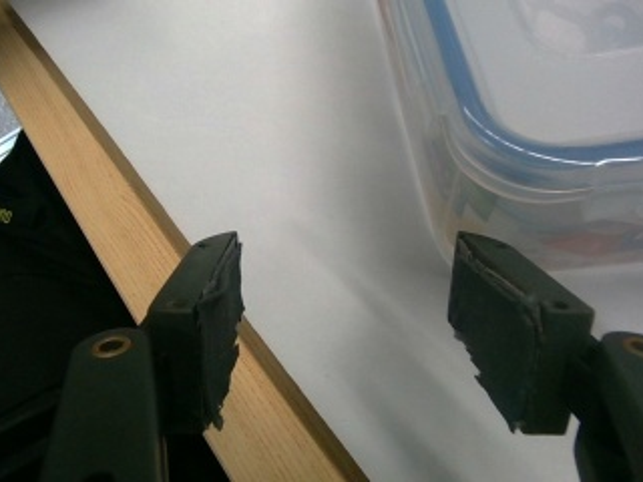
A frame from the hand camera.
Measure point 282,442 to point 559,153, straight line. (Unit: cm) 11.1
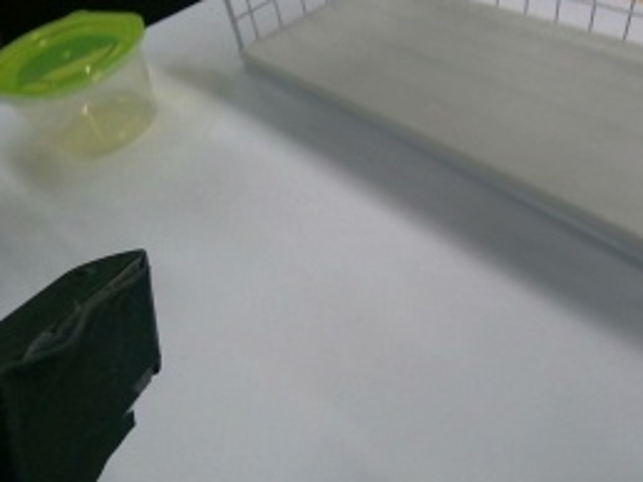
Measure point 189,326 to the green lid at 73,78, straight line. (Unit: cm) 18.0
